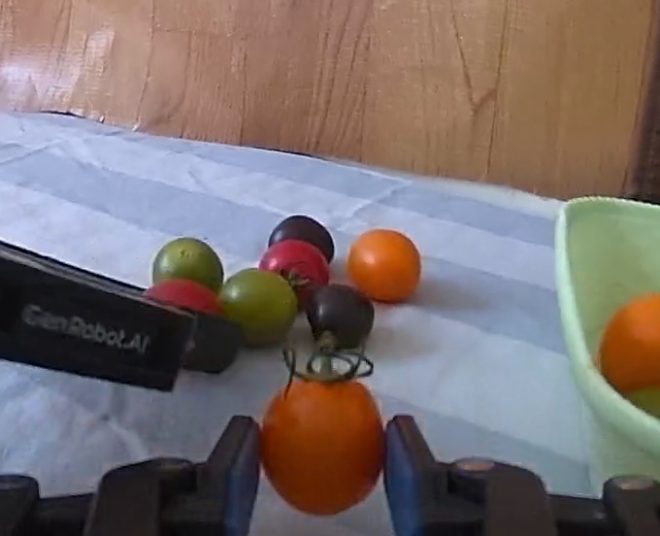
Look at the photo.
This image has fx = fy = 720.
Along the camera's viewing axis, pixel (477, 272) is 0.340 metres out.
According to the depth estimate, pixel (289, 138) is 0.510 metres from the camera.
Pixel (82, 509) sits 0.085 metres from the camera.
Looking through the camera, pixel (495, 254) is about 0.362 metres away.
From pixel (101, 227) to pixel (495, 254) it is 0.199 metres.
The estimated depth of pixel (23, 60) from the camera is 0.574 metres.
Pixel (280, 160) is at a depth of 0.485 metres.
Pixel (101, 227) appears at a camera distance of 0.348 metres.
